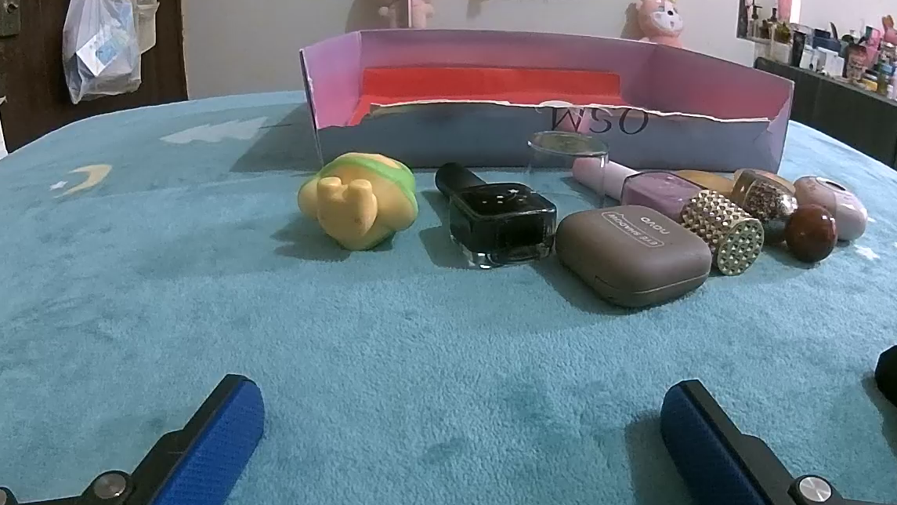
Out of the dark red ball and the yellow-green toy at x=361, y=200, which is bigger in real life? yellow-green toy
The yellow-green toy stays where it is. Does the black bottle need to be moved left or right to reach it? left
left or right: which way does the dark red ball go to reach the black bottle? left
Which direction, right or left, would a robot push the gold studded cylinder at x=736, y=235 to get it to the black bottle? left
